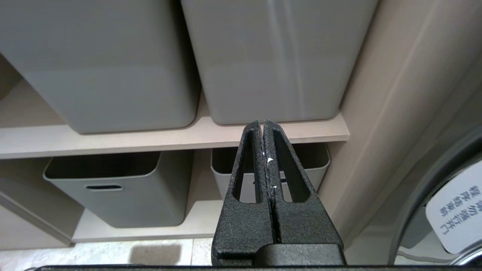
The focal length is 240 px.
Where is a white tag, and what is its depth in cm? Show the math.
Pixel: (454, 206)
Edge pixels: (453, 178), (453, 253)
Size in pixels = 253 - 178 = 75 px
Physical size: about 5.9 cm
Depth = focal length * physical size / size in pixels = 240 * 5.9 / 75 = 18.9 cm
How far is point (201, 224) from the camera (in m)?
0.73
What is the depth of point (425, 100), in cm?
28.8
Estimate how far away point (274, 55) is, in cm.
32.7
